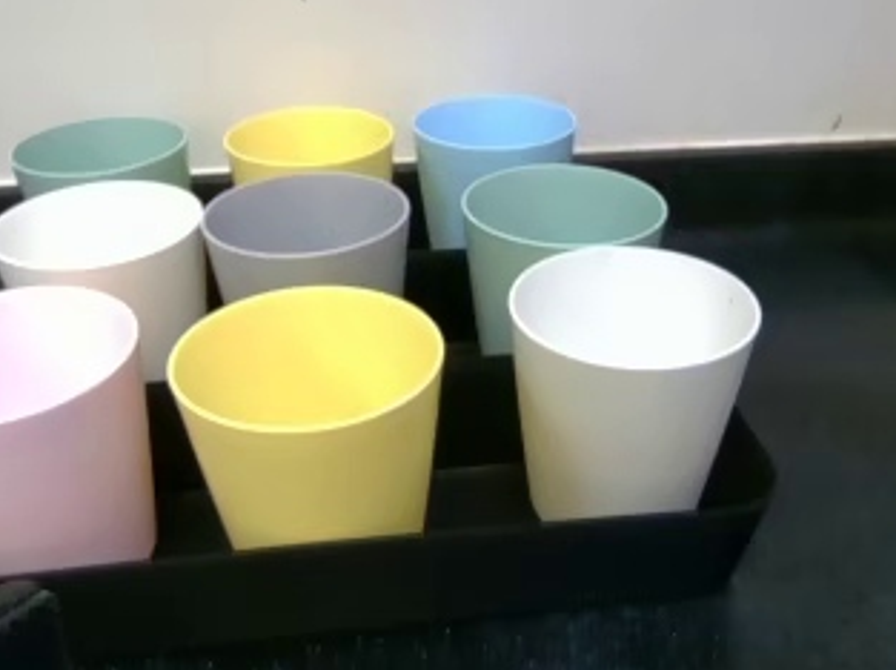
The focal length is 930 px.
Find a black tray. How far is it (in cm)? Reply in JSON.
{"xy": [490, 562], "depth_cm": 27.0}
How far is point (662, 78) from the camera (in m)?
0.473
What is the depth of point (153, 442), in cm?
32.4
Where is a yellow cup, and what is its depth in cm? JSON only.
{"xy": [307, 370], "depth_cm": 30.0}
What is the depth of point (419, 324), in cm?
27.4
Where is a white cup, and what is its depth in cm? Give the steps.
Position in the image: (636, 319)
Edge pixels: (630, 247), (650, 510)
Apparent size = √((650 − 630)² + (510 − 247)²) = 264 px
Physical size ≈ 8.5 cm
Distance from the camera = focal length × physical size / apparent size = 930 × 8.5 / 264 = 29.9 cm
